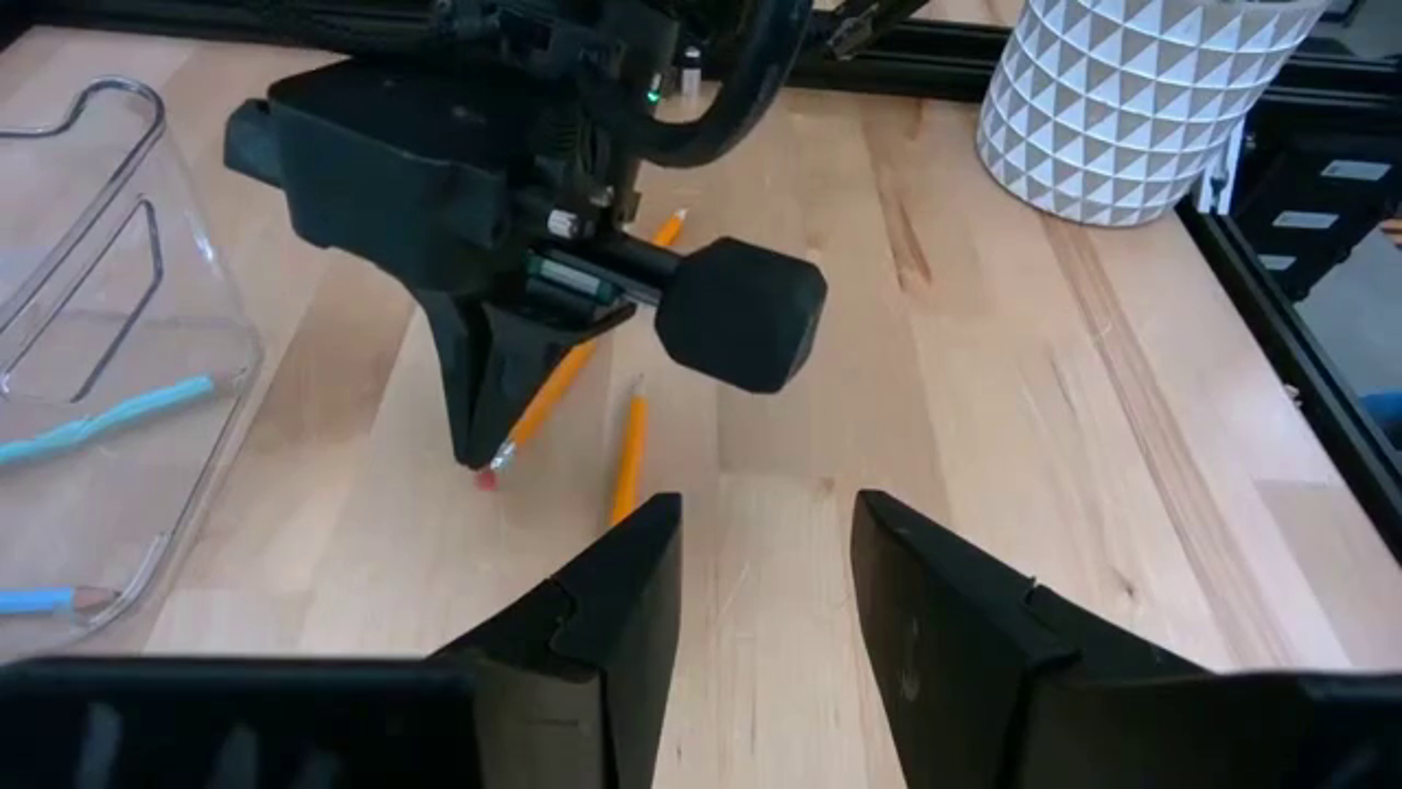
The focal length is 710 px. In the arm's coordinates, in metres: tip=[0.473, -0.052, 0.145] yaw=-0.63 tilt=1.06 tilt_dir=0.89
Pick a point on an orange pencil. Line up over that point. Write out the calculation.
Orange pencil: pixel (636, 430)
Going straight down, the gripper lands at: (702, 766)
Gap right in the picture ≈ -0.028 m
Gap up in the picture ≈ 0.125 m
Picture right, in the arm's axes = (cos(yaw), sin(yaw)) = (cos(-0.63), sin(-0.63)) = (0.808, -0.589)
Picture up, in the arm's axes = (-sin(yaw), cos(yaw)) = (0.589, 0.808)
Move = gap right * picture right + gap up * picture up = -0.028 * (0.808, -0.589) + 0.125 * (0.589, 0.808) = (0.051, 0.117) m
New position = tip + move = (0.473, -0.052) + (0.051, 0.117) = (0.524, 0.065) m
Length of the move = sqrt(0.051^2 + 0.117^2) = 0.128 m
Already lined up (within 0.02 m)? 0.128 >= 0.02, so no
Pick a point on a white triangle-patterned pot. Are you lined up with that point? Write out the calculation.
White triangle-patterned pot: pixel (1131, 77)
Going straight down, the gripper lands at: (702, 766)
Gap right in the picture ≈ 0.199 m
Gap up in the picture ≈ 0.282 m
Picture right, in the arm's axes = (cos(yaw), sin(yaw)) = (cos(-0.63), sin(-0.63)) = (0.808, -0.589)
Picture up, in the arm's axes = (-sin(yaw), cos(yaw)) = (0.589, 0.808)
Move = gap right * picture right + gap up * picture up = 0.199 * (0.808, -0.589) + 0.282 * (0.589, 0.808) = (0.327, 0.111) m
New position = tip + move = (0.473, -0.052) + (0.327, 0.111) = (0.800, 0.059) m
Length of the move = sqrt(0.327^2 + 0.111^2) = 0.345 m
Lined up (within 0.02 m)? 0.345 >= 0.02, so no
